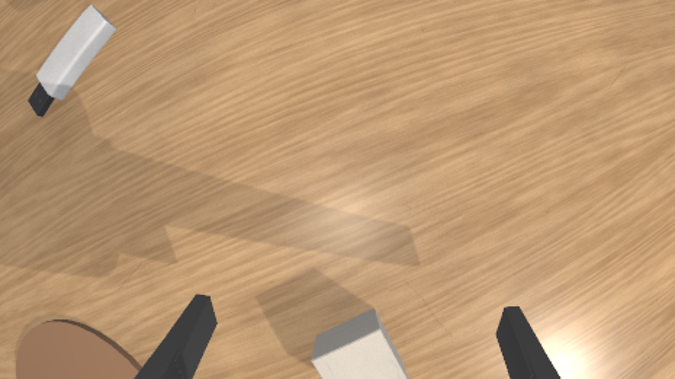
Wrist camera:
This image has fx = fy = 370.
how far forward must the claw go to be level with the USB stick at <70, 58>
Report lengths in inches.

1.9

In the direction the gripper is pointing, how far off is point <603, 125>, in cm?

6.1

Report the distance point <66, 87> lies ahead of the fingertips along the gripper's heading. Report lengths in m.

0.049

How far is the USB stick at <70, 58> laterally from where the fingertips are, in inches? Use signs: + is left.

4.8

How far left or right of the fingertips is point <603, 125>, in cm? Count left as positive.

-10.4

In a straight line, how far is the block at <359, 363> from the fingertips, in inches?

0.6

